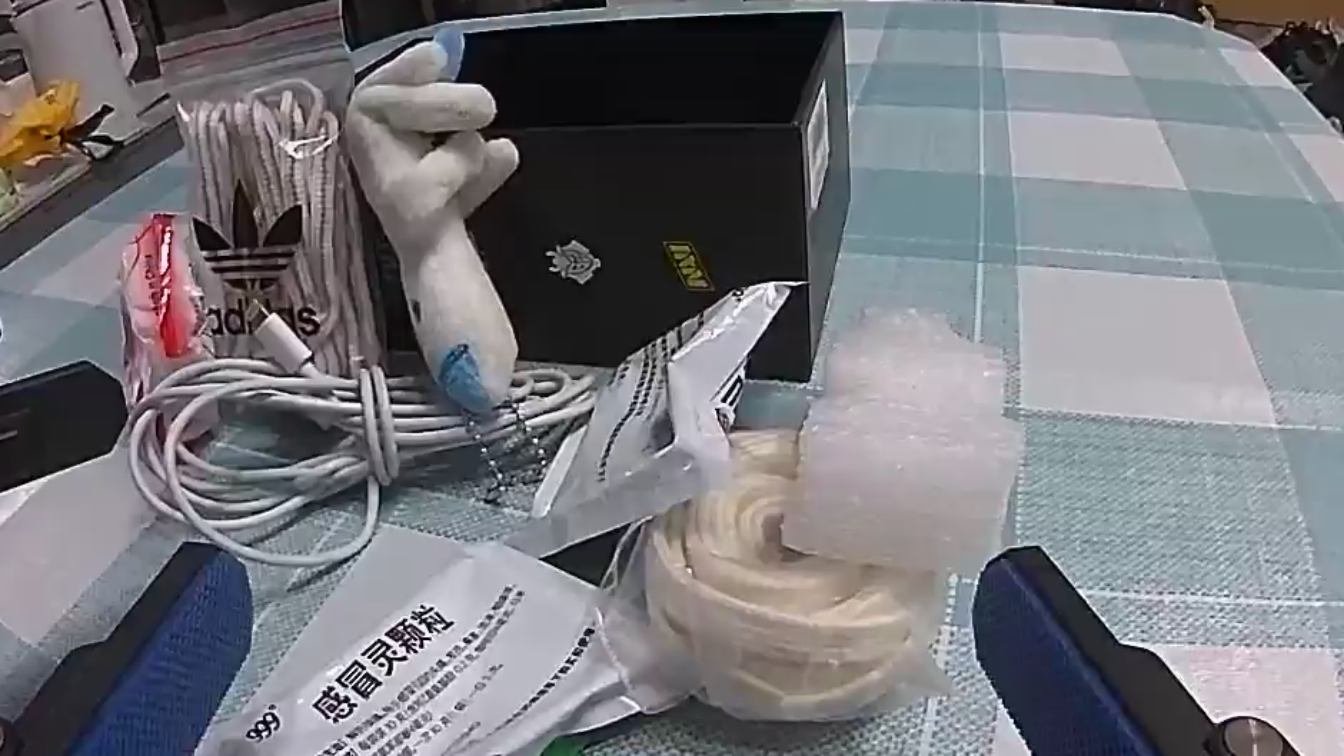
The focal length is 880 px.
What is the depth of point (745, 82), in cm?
30.9
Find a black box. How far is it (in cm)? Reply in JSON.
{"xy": [687, 150], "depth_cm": 20.9}
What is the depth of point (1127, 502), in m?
0.177
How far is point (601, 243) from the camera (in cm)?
23.1
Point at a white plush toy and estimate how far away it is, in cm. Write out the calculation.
Pixel: (425, 182)
Opposite edges: (396, 56), (512, 368)
Size in pixels = √((512 - 396)² + (368 - 56)²) = 333 px
Real size ≈ 8.2 cm
Distance = focal length · real size / size in pixels = 880 · 8.2 / 333 = 21.7 cm
